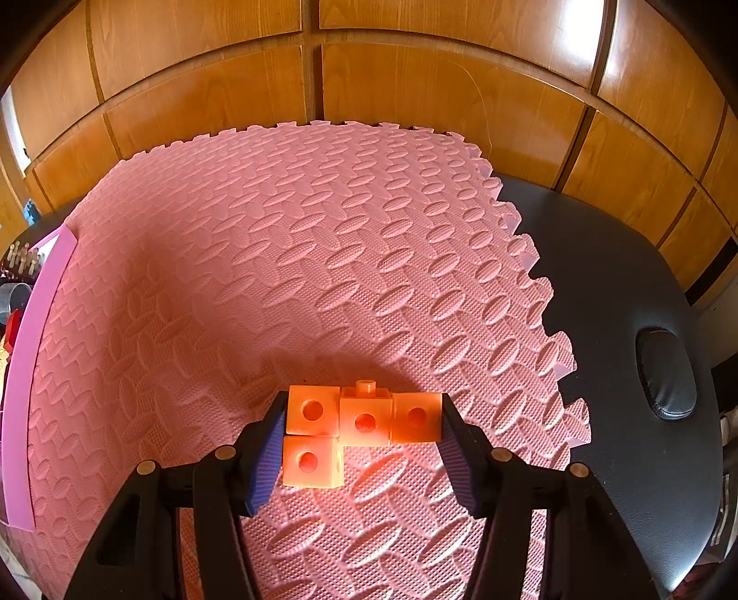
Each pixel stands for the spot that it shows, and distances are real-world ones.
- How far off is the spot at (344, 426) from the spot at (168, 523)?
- 70 millimetres
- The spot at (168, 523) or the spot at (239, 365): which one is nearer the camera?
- The spot at (168, 523)
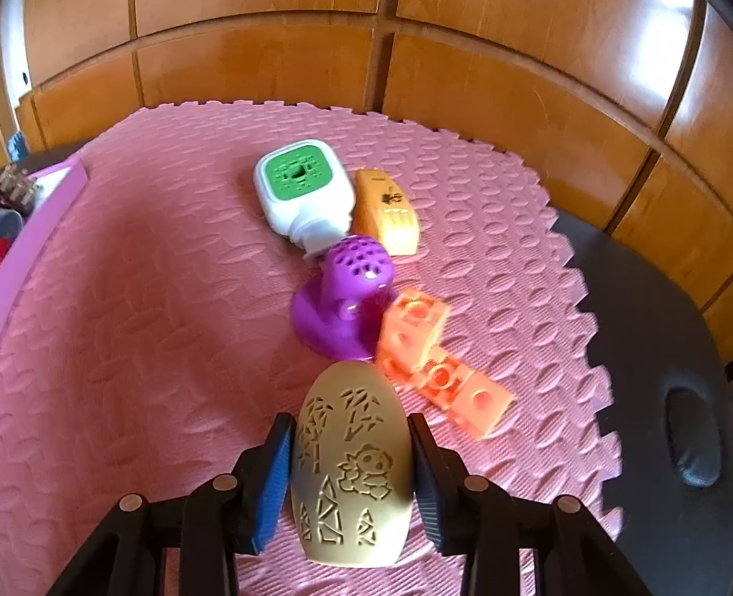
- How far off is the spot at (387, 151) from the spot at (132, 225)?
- 234 millimetres
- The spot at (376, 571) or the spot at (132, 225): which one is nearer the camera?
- The spot at (376, 571)
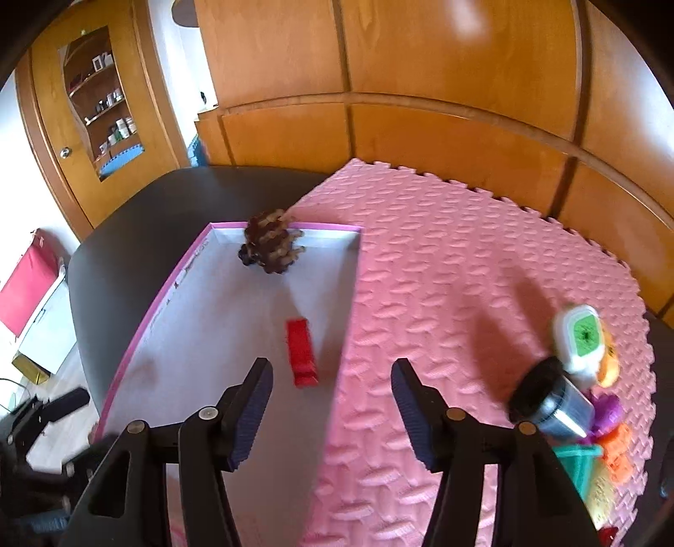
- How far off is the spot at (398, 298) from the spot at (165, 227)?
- 484 millimetres
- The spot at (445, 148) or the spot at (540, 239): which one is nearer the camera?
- The spot at (540, 239)
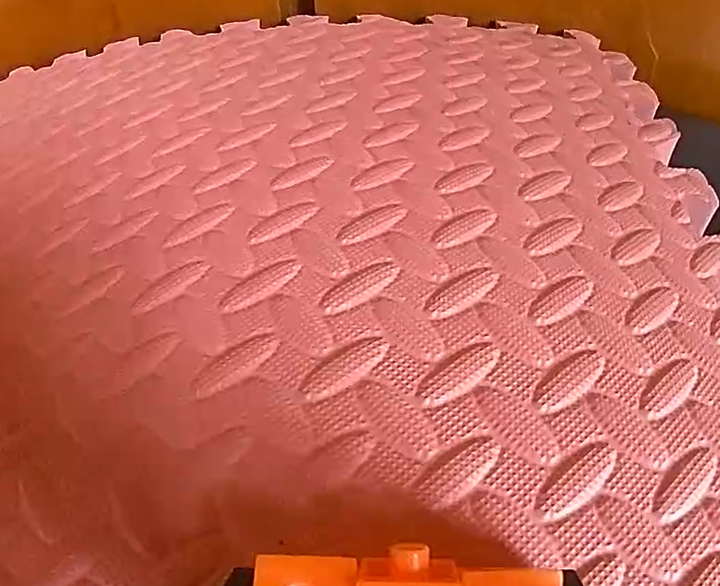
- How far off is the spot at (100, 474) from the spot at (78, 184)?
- 153 millimetres
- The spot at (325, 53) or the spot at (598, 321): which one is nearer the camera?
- The spot at (598, 321)
